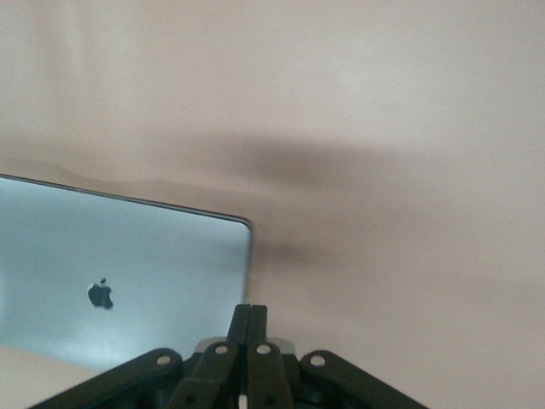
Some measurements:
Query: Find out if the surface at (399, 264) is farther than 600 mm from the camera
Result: No
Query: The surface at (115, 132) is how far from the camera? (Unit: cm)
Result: 30.6 cm
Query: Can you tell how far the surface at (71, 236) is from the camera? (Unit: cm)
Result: 33.6 cm
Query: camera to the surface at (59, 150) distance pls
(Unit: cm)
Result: 32.1 cm
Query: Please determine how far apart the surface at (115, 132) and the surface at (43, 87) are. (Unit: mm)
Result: 81 mm
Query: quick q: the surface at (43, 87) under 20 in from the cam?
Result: Yes
